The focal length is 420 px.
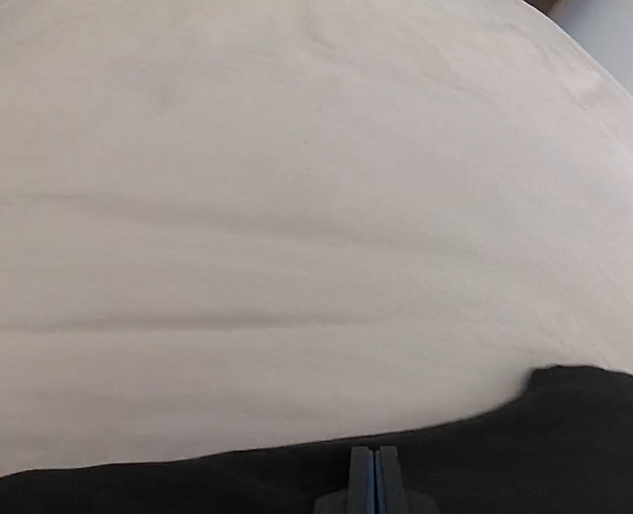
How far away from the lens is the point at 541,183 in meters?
0.276

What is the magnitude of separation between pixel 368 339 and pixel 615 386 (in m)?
0.132

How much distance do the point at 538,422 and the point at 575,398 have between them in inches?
1.16

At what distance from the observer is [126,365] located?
138 millimetres

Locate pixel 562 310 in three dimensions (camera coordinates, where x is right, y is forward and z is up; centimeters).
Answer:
(13.5, 20.2, -2.4)

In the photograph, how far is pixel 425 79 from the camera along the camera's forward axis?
32.1cm

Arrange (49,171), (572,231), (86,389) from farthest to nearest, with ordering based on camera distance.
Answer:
1. (572,231)
2. (49,171)
3. (86,389)

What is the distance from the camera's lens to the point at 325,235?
194 millimetres

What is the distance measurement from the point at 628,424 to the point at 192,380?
202 mm

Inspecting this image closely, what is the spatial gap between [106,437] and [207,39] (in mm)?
277

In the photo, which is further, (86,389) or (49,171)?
(49,171)

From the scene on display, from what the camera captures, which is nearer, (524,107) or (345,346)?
(345,346)

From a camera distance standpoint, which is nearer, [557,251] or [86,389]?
[86,389]

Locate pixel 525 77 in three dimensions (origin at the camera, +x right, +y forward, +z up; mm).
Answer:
(231, 417, 223)

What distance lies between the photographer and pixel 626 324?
0.699 feet

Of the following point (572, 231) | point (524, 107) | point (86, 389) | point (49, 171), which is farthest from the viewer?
point (524, 107)

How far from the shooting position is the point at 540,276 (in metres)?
0.214

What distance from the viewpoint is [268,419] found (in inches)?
5.43

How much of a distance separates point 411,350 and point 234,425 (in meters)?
0.077

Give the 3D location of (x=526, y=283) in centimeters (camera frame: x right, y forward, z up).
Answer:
(11.3, 20.7, -1.1)

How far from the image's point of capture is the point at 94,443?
0.118 meters

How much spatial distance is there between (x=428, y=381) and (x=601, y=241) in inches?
7.98

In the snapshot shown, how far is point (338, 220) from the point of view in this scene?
201 mm
